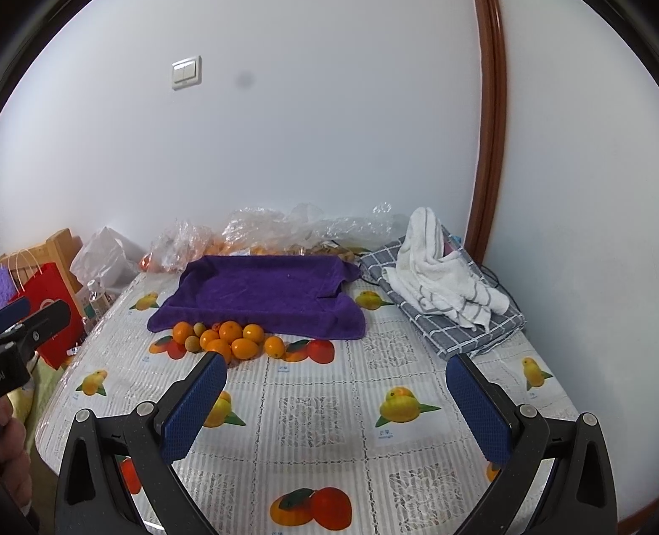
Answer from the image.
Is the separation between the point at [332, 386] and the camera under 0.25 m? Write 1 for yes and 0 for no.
0
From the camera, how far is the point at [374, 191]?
0.641 m
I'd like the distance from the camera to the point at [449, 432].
0.244 m
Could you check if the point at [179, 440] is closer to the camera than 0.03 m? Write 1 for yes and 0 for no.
0
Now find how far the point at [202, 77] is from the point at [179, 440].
0.741 m
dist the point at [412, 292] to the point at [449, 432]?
0.254 m
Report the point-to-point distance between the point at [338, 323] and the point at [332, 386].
0.108 m
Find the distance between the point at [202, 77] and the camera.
0.473 m
